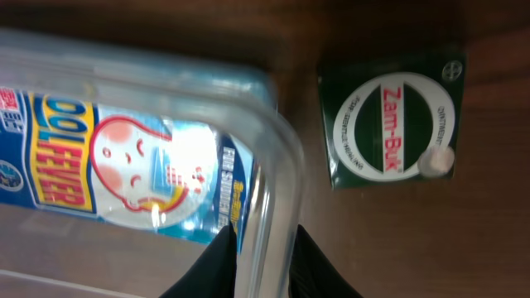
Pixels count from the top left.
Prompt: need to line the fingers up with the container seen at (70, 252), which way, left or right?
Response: My answer: left.

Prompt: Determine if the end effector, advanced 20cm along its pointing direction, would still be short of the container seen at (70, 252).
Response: no

